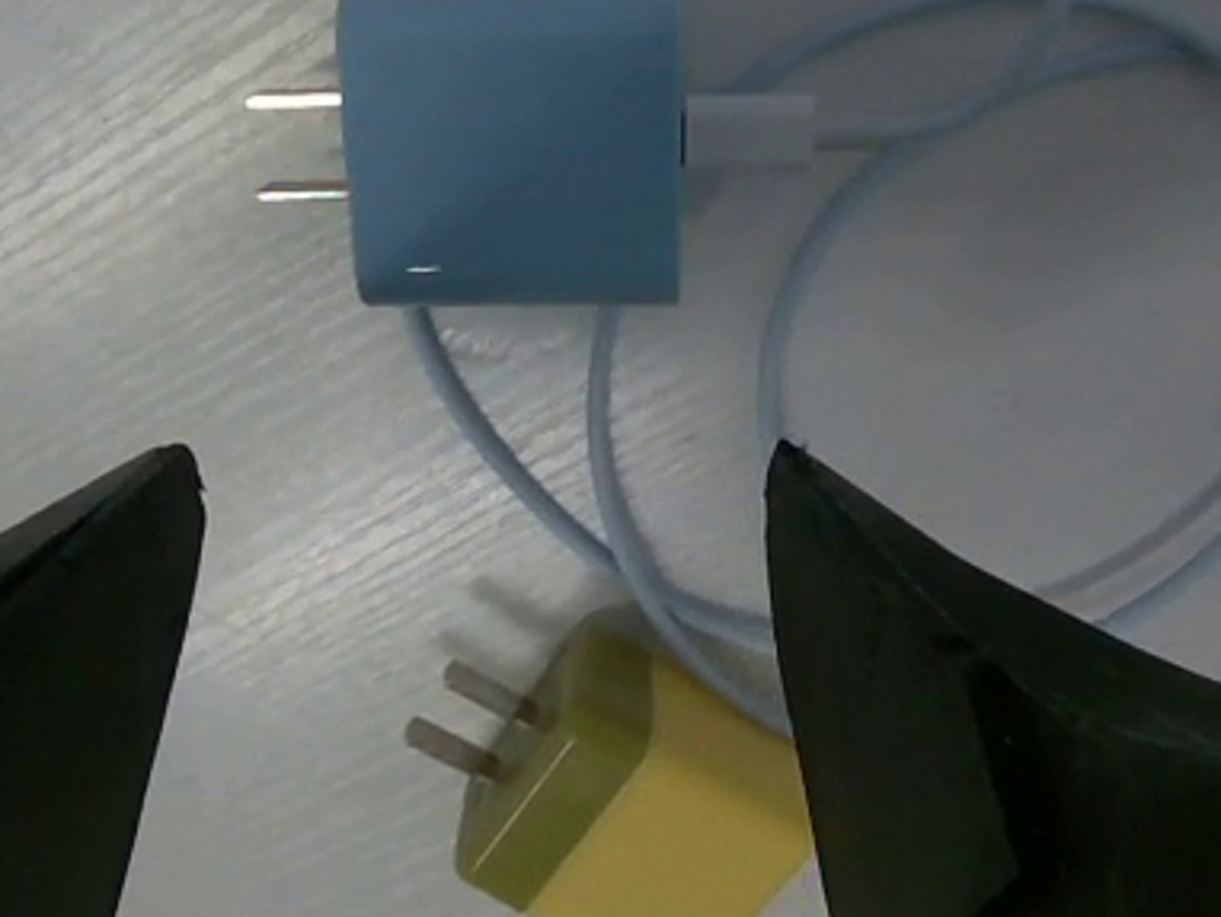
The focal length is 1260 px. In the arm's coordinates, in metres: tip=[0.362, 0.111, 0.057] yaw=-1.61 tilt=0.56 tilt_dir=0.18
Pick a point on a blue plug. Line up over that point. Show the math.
Blue plug: at (516, 138)
Spot straight below the gripper: (529, 352)
Error right in the picture: about 0.002 m
Error up in the picture: about 0.039 m
Picture right, in the arm's axes = (cos(yaw), sin(yaw)) = (cos(-1.61), sin(-1.61)) = (-0.039, -0.999)
Picture up, in the arm's axes = (-sin(yaw), cos(yaw)) = (0.999, -0.039)
Move = error right * picture right + error up * picture up = 0.002 * (-0.039, -0.999) + 0.039 * (0.999, -0.039) = (0.039, -0.004) m
Target = tip + move = (0.362, 0.111) + (0.039, -0.004) = (0.401, 0.107) m
Distance to move = sqrt(0.039^2 + (-0.004)^2) = 0.039 m
Lined up before the move (within 0.02 m)? 0.039 >= 0.02, so no
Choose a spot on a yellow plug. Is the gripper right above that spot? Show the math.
Yellow plug: at (634, 800)
Spot straight below the gripper: (529, 352)
Error right in the picture: about 0.019 m
Error up in the picture: about -0.060 m
Picture right, in the arm's axes = (cos(yaw), sin(yaw)) = (cos(-1.61), sin(-1.61)) = (-0.039, -0.999)
Picture up, in the arm's axes = (-sin(yaw), cos(yaw)) = (0.999, -0.039)
Move = error right * picture right + error up * picture up = 0.019 * (-0.039, -0.999) + (-0.060) * (0.999, -0.039) = (-0.061, -0.017) m
Target = tip + move = (0.362, 0.111) + (-0.061, -0.017) = (0.301, 0.094) m
Distance to move = sqrt((-0.061)^2 + (-0.017)^2) = 0.063 m
Lined up (within 0.02 m)? 0.063 >= 0.02, so no
